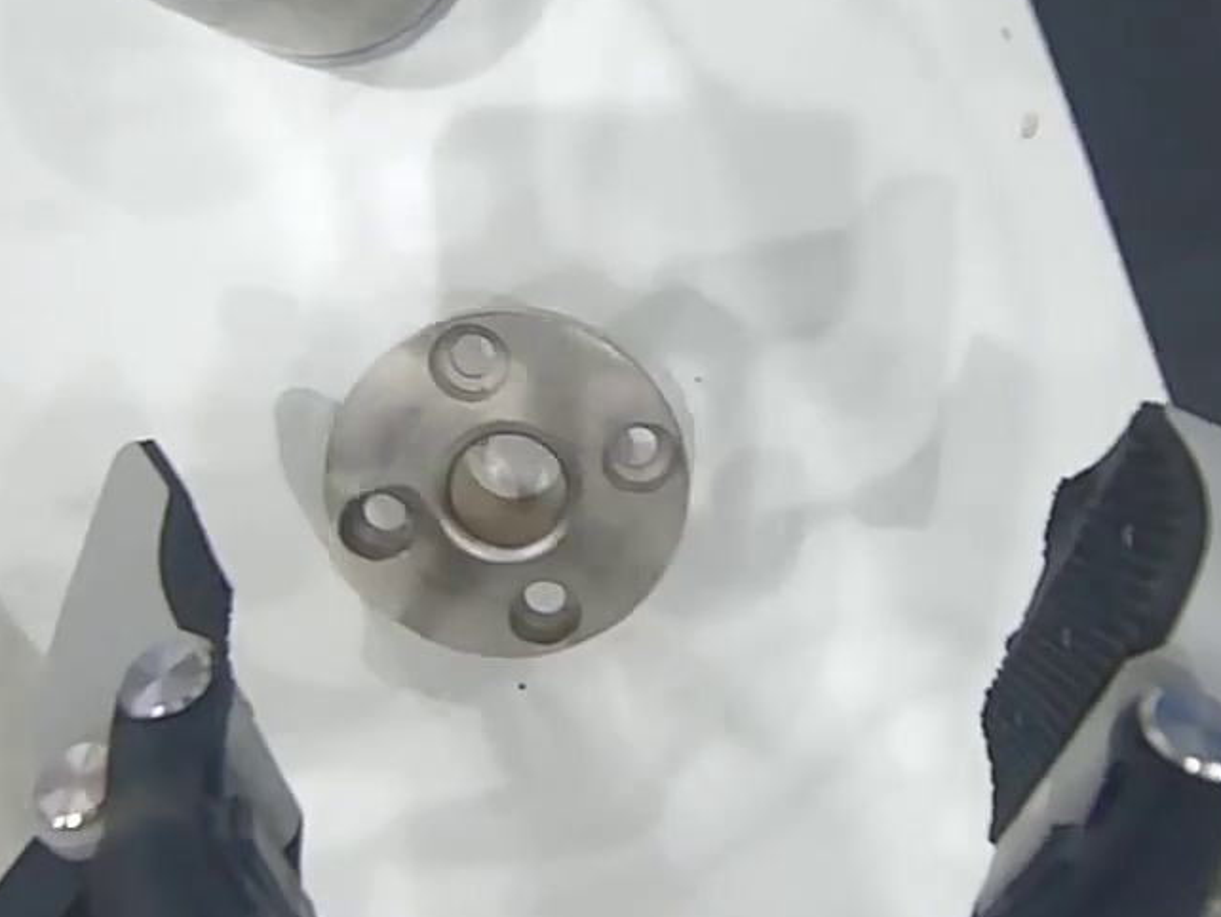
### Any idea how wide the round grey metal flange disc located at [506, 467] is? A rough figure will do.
My estimate is 2 inches.

